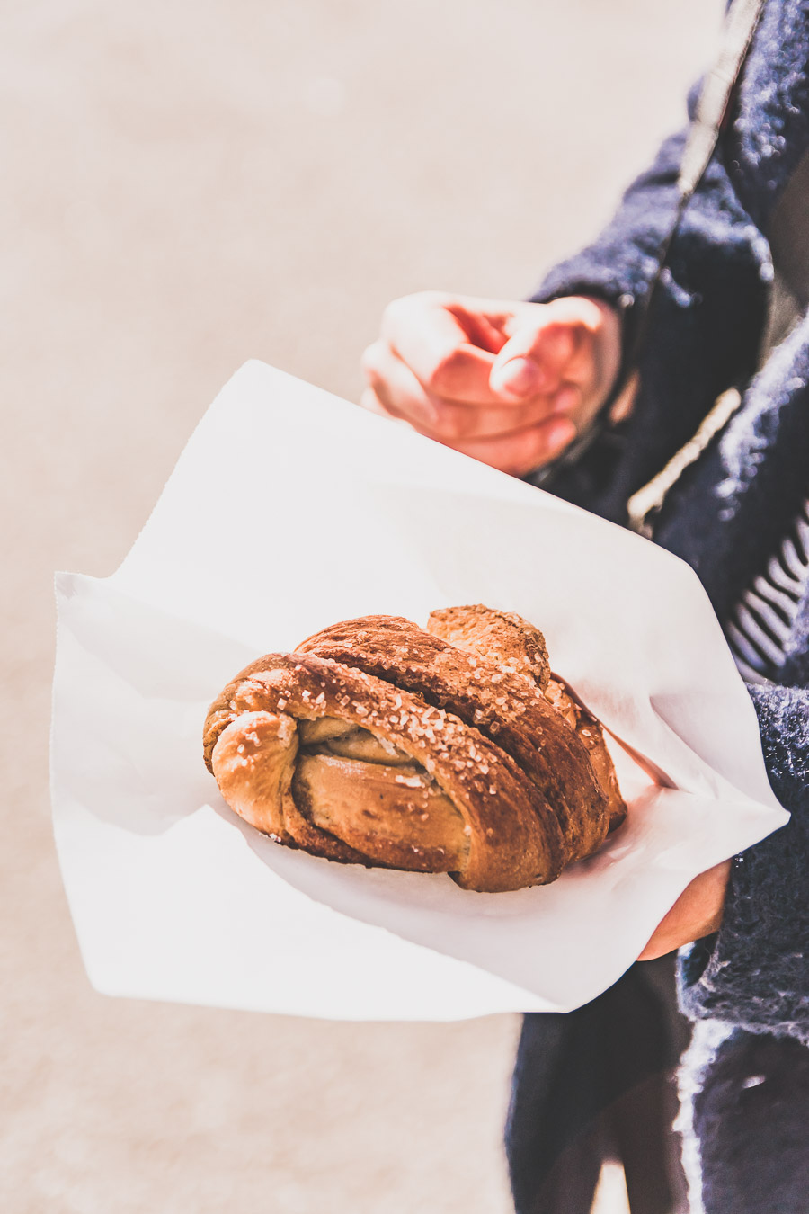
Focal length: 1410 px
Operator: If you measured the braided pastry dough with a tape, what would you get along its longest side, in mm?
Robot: 120 mm
